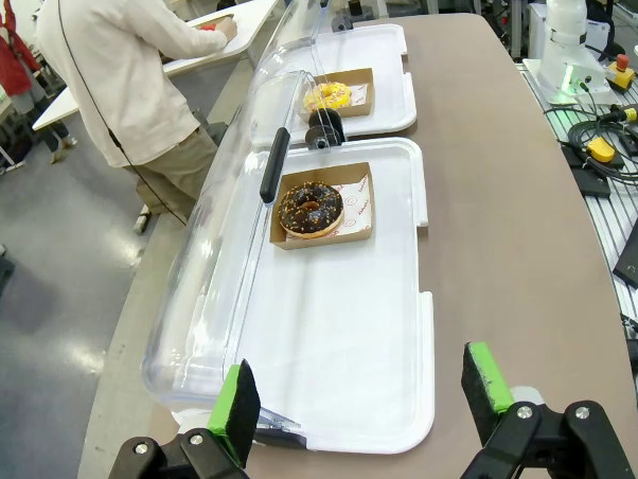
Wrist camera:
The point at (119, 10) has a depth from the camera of 664 mm.
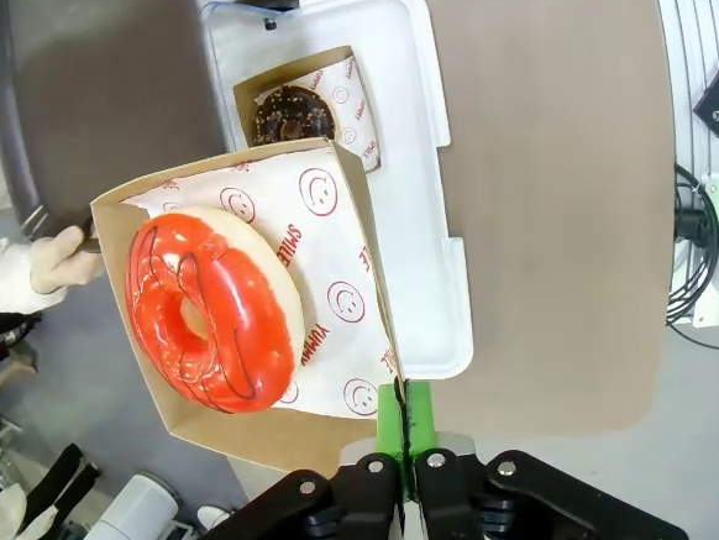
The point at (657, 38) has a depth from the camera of 342 mm.
